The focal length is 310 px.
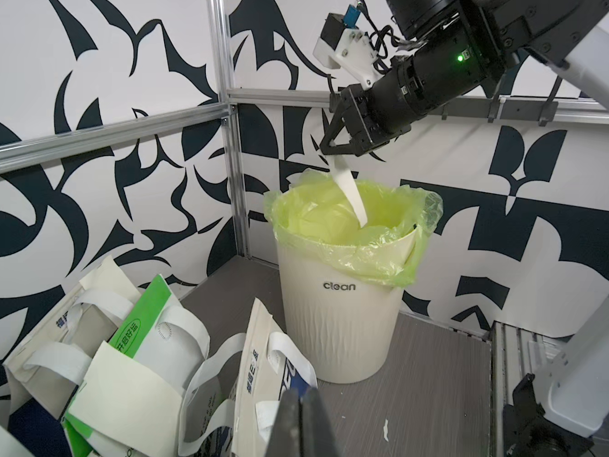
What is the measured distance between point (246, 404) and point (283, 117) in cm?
64.7

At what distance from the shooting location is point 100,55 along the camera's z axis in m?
0.53

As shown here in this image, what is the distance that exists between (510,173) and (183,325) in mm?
630

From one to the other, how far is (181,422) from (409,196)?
45.8cm

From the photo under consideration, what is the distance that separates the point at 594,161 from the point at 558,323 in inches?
12.92

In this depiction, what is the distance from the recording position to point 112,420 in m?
0.28

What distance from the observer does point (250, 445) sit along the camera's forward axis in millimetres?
262

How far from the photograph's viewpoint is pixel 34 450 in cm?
32.5

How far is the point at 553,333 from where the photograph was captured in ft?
2.23

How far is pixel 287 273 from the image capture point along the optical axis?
51.9cm

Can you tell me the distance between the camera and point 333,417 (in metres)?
0.53

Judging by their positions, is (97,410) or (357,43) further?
(357,43)

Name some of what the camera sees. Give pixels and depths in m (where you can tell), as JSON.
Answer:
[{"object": "cream paper strip", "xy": [350, 193]}, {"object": "green-lined white bin", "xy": [338, 311], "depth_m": 0.493}]

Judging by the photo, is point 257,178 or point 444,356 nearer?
point 444,356

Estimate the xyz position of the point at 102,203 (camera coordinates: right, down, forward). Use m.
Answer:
(-0.398, -0.045, 0.593)

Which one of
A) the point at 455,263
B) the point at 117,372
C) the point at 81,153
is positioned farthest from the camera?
the point at 455,263

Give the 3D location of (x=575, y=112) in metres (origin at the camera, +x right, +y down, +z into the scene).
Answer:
(0.437, -0.174, 0.509)

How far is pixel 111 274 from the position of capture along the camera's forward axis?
44.6 centimetres
